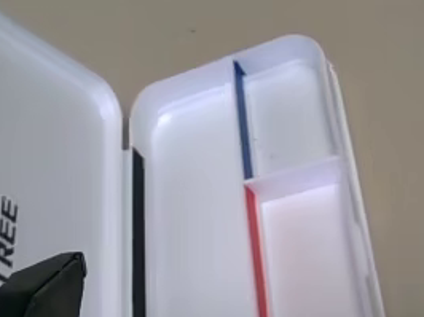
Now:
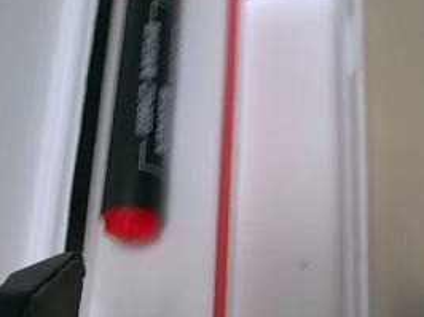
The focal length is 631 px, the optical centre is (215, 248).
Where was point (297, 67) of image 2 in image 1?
[317, 265]
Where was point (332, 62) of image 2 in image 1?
[348, 257]
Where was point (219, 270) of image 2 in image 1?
out of view
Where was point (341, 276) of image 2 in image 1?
out of view
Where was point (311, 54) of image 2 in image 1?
[328, 252]
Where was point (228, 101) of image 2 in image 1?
[261, 301]
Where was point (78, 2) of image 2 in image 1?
[116, 224]
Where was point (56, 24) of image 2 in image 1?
[100, 248]
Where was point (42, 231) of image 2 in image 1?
out of view
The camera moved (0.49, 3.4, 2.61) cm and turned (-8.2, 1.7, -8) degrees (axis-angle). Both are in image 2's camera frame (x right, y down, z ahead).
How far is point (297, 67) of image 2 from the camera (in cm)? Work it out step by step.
In image 1: (317, 265)
Lens distortion: small
Without the rotation = (317, 265) rotated by (8.2, -1.7, 8) degrees = (301, 188)
Disparity in y = 188 - 67 = 121 px
Pixels from centre = 188 - 248 = -60 px
Depth = (focal length · move down - pixels from centre · move ahead) / disparity = (631 · 3.4 - (-60) · 2.61) / 121 = (2145.4 - (-156.6)) / 121 = 2302 / 121 = 19.0 cm
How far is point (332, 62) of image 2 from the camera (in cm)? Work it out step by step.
In image 1: (348, 257)
Lens distortion: small
Without the rotation = (348, 257) rotated by (8.2, -1.7, 8) degrees = (333, 184)
Disparity in y = 184 - 62 = 122 px
Pixels from centre = 184 - 248 = -64 px
Depth = (focal length · move down - pixels from centre · move ahead) / disparity = (631 · 3.4 - (-64) · 2.61) / 122 = (2145.4 - (-167.04)) / 122 = 2312.44 / 122 = 19.0 cm
